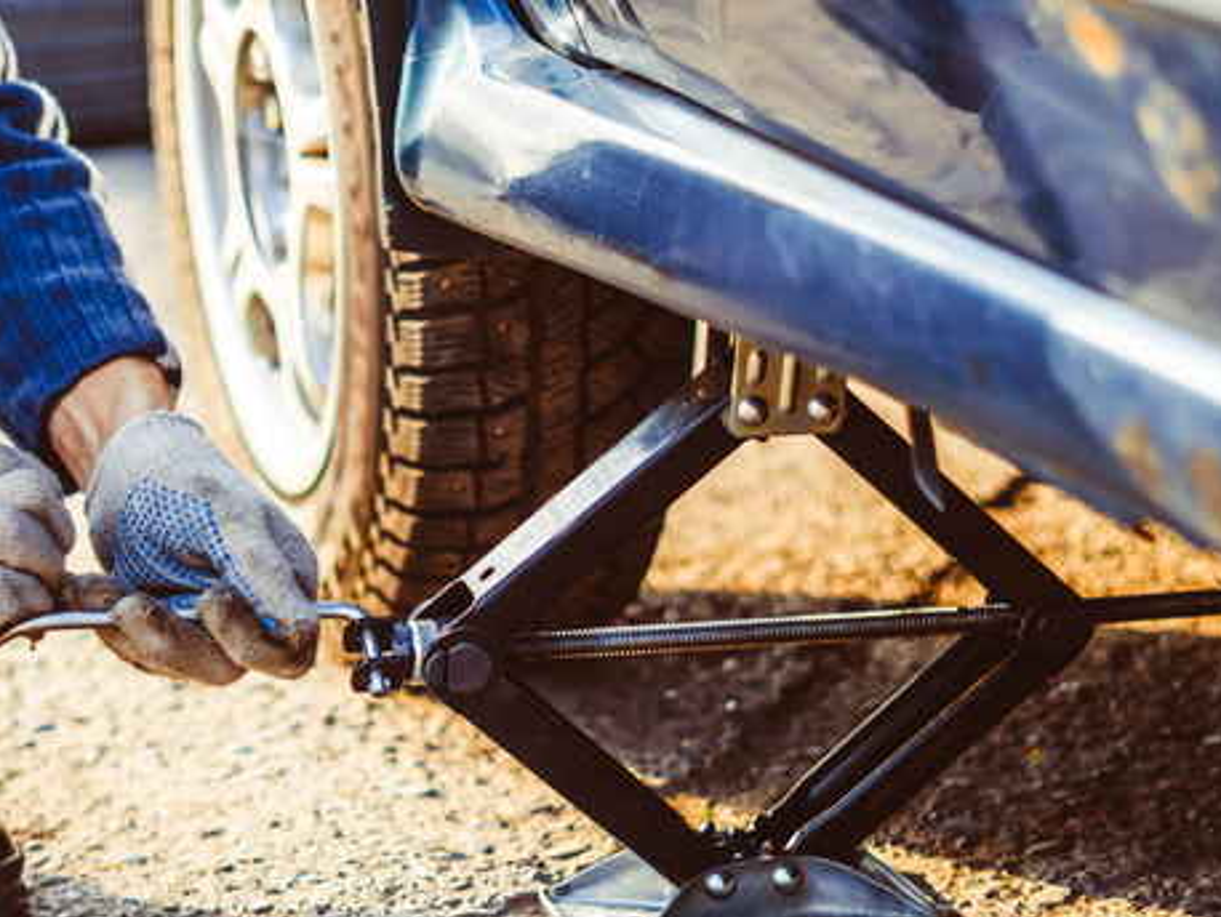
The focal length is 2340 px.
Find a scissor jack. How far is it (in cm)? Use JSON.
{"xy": [849, 779], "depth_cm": 101.8}
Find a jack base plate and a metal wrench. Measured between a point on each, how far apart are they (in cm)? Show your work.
Jack base plate: pixel (726, 905), depth ~ 100.6 cm
Metal wrench: pixel (105, 619), depth ~ 93.2 cm
Offset across the image ~ 28.4 cm
Depth offset = 100.6 - 93.2 = 7.4 cm
Distance = sqrt(offset across the image**2 + depth offset**2) = sqrt(28.4**2 + 7.4**2) = 29.3 cm
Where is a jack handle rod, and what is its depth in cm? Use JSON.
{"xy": [849, 625], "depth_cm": 97.1}
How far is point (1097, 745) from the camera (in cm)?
115.7
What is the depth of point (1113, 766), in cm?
113.6
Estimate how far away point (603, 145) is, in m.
0.856
